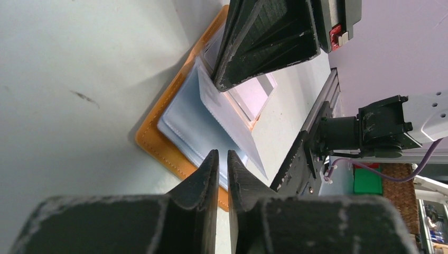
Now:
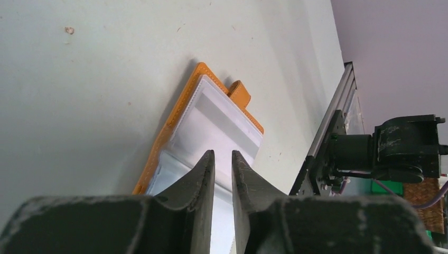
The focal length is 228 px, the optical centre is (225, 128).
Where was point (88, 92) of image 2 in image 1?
out of view
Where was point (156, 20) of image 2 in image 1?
out of view
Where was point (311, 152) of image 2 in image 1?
[305, 127]
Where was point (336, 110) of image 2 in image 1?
[324, 101]
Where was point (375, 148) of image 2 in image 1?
[360, 129]
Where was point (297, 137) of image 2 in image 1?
[293, 107]
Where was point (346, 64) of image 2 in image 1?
[332, 69]
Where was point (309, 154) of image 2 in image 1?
[303, 129]
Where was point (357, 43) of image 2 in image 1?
[341, 51]
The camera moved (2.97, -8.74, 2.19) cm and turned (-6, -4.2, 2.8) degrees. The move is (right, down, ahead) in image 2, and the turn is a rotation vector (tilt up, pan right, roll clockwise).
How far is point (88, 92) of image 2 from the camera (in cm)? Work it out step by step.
In image 1: out of view, so can't triangulate
Estimated depth ≈ 12.1 cm
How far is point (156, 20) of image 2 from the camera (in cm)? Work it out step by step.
In image 1: out of view, so can't triangulate
Estimated depth ≈ 15.5 cm
